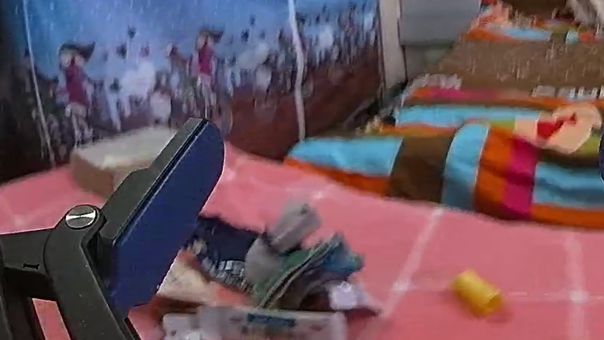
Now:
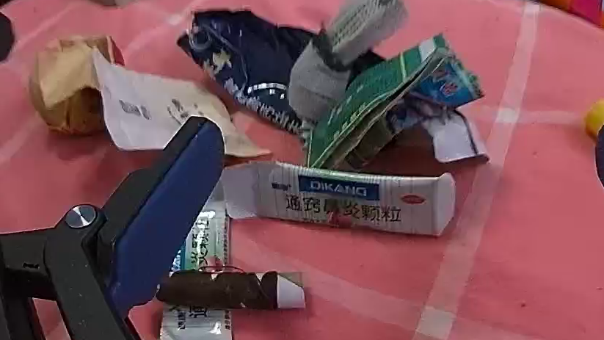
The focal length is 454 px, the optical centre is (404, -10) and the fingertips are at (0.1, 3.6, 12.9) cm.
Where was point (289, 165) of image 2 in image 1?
[242, 307]
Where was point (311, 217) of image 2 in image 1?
out of view
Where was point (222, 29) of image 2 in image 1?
[200, 226]
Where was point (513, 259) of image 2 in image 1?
out of view
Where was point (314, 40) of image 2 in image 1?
[261, 235]
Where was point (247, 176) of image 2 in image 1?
[215, 314]
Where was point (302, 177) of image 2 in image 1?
[250, 314]
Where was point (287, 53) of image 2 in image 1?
[245, 243]
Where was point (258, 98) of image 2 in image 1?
[225, 273]
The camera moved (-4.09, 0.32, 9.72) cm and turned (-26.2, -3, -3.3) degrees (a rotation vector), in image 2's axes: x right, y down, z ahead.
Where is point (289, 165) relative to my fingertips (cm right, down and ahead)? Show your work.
Match in image 1: (242, 307)
Lens distortion: too large to triangulate
Estimated depth ≈ 13.8 cm
Right of the camera ≈ -3.8 cm
Down from the camera ≈ 5.8 cm
From the fingertips = (right, down, depth) − fingertips = (-3.8, 5.8, 13.8) − (0.1, 3.6, 12.9) = (-3.9, 2.2, 0.9) cm
Between the fingers? no
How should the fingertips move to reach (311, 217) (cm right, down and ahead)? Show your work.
Match in image 1: out of view, so can't triangulate
Estimated depth ≈ 13.6 cm
Right of the camera ≈ -3.1 cm
Down from the camera ≈ 7.6 cm
From the fingertips = (right, down, depth) − fingertips = (-3.1, 7.6, 13.6) − (0.1, 3.6, 12.9) = (-3.2, 4.0, 0.7) cm
Between the fingers? no
